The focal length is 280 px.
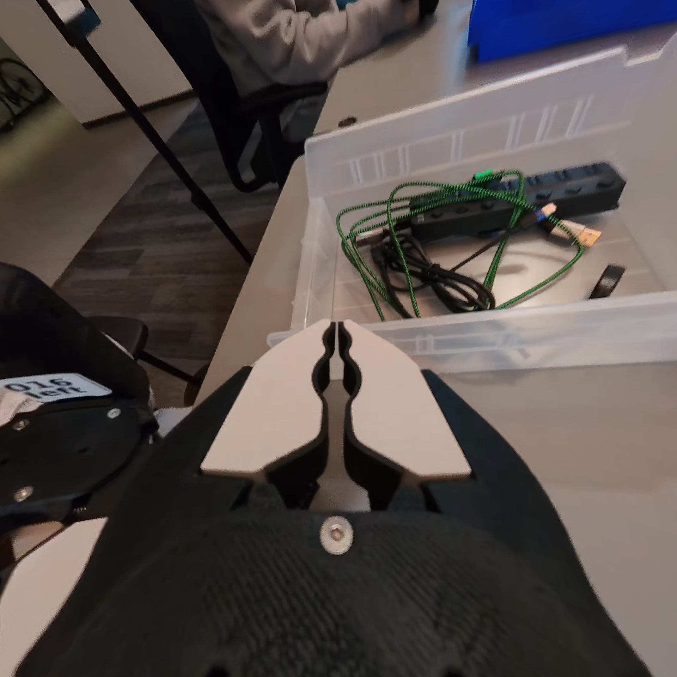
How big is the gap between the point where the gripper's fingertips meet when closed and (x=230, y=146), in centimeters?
98.6

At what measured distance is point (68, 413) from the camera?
0.147 m

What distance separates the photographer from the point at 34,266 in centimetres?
221.5

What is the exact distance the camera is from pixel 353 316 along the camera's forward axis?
0.280 meters

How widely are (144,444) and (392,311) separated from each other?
21.1cm

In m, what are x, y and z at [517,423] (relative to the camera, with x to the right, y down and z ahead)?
(0.126, 0.060, 0.199)

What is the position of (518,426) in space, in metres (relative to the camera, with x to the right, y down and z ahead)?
(0.126, 0.061, 0.199)

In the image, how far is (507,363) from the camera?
0.205m

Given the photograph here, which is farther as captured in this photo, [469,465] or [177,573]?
[469,465]

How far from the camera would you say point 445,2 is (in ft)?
2.076

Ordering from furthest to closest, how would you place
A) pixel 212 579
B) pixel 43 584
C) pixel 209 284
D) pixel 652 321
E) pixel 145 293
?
1. pixel 145 293
2. pixel 209 284
3. pixel 652 321
4. pixel 43 584
5. pixel 212 579

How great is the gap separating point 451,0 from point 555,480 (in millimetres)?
960

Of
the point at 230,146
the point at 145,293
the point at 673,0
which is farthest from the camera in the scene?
the point at 145,293

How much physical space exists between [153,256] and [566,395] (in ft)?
7.153

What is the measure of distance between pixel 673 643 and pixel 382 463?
204mm

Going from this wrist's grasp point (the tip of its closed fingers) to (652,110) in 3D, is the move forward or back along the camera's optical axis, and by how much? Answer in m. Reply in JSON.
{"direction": "forward", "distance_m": 0.069}

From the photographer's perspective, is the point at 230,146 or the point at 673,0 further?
the point at 230,146

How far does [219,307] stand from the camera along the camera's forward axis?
1.422 meters

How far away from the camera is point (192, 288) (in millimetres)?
1553

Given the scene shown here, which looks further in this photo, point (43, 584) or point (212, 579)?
point (43, 584)

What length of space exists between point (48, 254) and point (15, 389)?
10.183ft

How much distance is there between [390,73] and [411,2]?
0.168m

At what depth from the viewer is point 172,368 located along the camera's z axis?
3.304ft

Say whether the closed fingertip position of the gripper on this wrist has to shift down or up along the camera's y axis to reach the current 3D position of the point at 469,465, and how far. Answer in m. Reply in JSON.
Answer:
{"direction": "down", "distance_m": 0.037}

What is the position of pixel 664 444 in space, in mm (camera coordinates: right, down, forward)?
(198, 64, 173)

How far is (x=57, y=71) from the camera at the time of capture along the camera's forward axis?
320.6 centimetres

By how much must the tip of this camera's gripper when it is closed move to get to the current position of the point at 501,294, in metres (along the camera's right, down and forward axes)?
(0.142, -0.031, 0.102)
